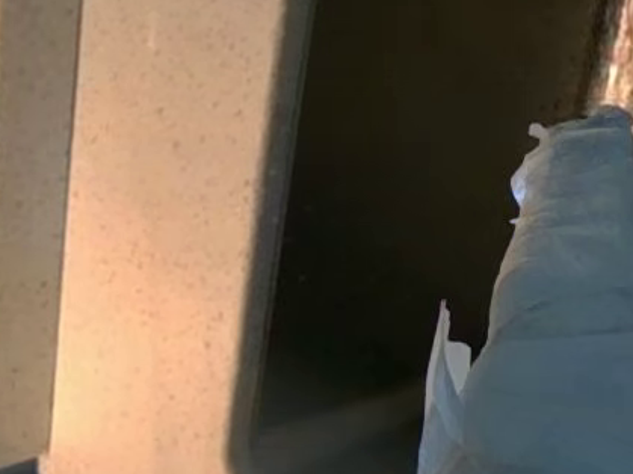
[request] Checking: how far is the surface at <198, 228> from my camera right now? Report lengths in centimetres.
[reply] 46.9
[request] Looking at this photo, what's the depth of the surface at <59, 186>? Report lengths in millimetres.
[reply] 548
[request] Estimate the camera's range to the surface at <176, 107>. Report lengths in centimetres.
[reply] 46.8
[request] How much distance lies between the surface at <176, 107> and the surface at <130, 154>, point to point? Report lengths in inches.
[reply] 1.8
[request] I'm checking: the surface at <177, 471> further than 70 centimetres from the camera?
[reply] no
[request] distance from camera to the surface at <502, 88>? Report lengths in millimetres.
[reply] 499
